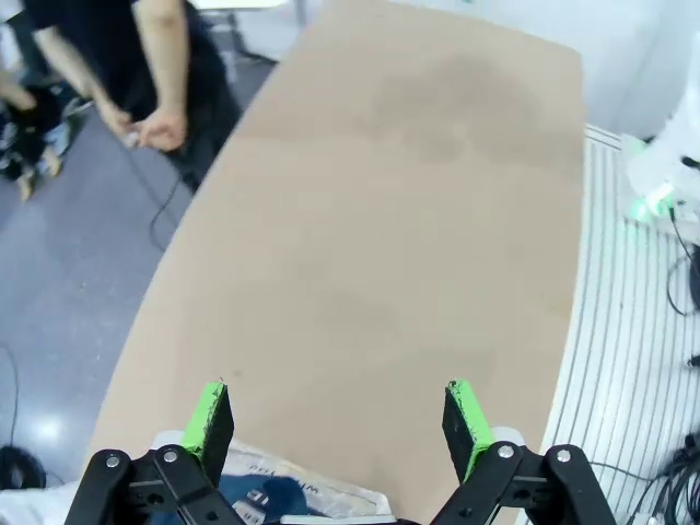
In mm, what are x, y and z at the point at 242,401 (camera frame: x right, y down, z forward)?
(-127, 168, 480)

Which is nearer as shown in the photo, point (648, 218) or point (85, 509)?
point (85, 509)

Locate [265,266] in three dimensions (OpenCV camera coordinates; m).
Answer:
(-0.106, -0.007, 0.544)

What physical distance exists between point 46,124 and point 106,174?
1.801 feet

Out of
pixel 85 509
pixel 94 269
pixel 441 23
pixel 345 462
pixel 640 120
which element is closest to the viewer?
pixel 85 509

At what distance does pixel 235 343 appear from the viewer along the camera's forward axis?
50.8 centimetres

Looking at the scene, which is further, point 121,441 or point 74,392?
point 74,392

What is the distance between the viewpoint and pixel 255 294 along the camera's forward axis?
53.0cm

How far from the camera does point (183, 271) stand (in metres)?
0.549

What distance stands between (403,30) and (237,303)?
2.072ft

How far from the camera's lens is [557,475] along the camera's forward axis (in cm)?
8.0

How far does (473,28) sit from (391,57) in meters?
0.219

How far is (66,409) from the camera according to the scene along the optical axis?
1.355 meters

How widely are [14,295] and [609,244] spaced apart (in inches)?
95.35

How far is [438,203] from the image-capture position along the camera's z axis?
56.1 cm

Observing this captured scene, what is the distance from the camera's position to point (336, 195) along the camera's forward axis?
1.891 feet

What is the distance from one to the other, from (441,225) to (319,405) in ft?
0.969

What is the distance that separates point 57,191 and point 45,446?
4.286ft

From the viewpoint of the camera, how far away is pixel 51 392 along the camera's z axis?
1.380 m

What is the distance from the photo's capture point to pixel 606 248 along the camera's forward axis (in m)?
0.756

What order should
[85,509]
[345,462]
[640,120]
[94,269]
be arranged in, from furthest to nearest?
[94,269] > [640,120] > [345,462] > [85,509]

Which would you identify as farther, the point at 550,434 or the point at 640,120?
the point at 640,120

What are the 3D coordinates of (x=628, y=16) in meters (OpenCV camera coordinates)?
(0.802, -0.711, 0.727)
